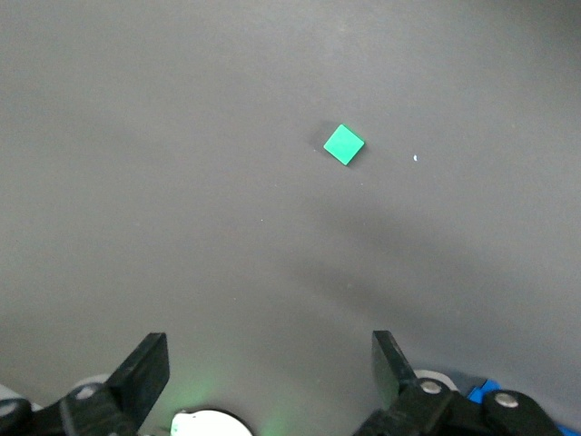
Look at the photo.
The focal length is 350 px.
Determine the left-right offset of the green cube at 343,144 from the fingertips. Answer in a sentence. -> It comes to 7.4 cm right.
Along the approach direction, how far is the green cube at 343,144 past the fingertips? Tell me briefly. -> About 29.6 cm, forward only.
